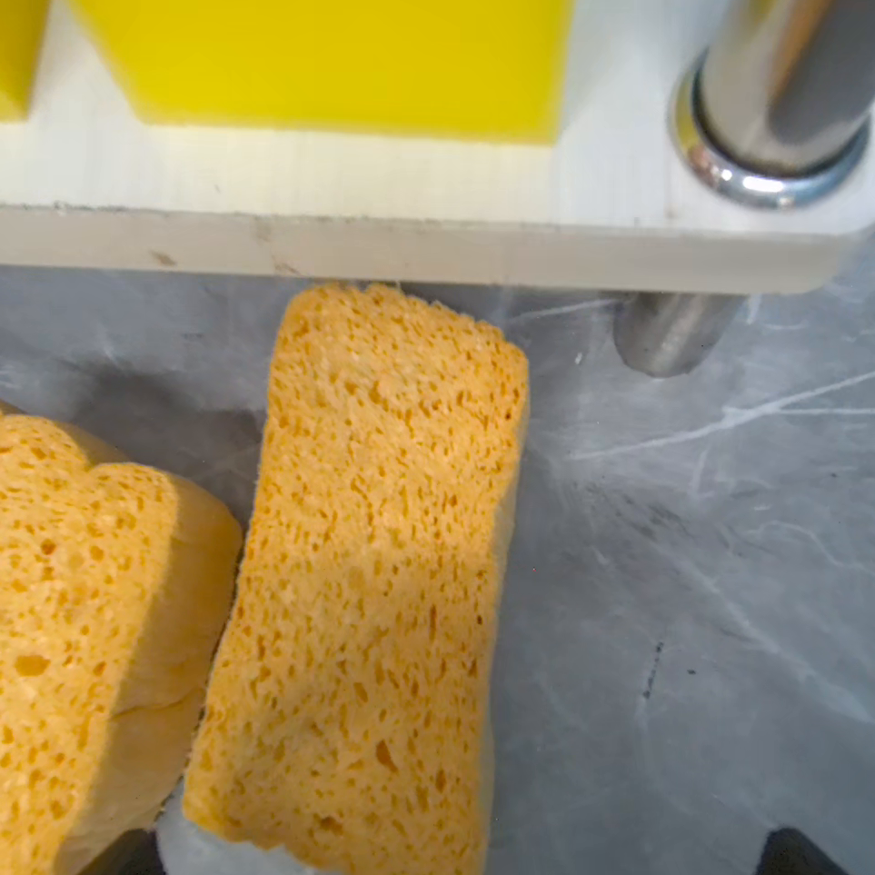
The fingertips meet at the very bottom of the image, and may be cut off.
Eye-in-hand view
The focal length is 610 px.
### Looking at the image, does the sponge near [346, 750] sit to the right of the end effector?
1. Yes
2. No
2.

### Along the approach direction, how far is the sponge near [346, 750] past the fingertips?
25 millimeters

